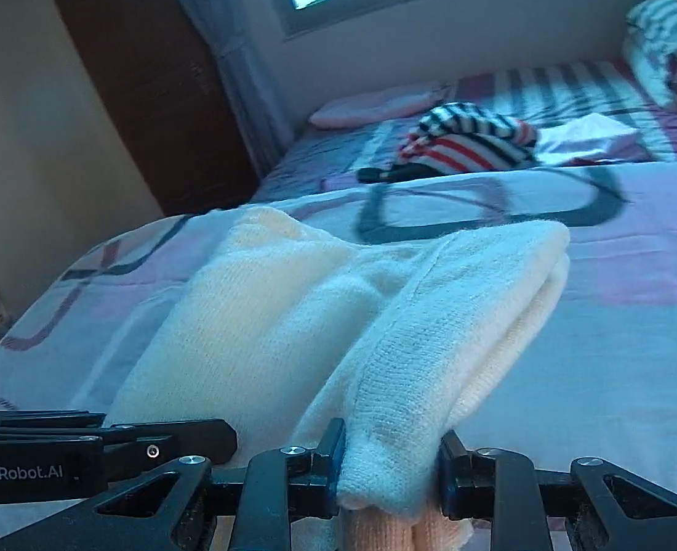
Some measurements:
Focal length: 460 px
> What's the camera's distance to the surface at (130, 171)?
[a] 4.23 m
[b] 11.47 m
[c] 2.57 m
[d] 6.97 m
[c]
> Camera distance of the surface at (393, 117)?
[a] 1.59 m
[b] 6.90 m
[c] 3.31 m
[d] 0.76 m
[a]
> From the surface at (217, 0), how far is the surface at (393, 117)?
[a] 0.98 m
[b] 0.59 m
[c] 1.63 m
[a]
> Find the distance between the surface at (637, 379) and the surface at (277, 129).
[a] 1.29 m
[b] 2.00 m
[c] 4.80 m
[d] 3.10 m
[b]
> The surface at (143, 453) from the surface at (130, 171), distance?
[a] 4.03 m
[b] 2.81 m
[b]
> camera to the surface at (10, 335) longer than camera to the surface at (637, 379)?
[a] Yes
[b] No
[a]
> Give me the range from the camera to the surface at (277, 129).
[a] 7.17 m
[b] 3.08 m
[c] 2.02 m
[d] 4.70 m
[c]
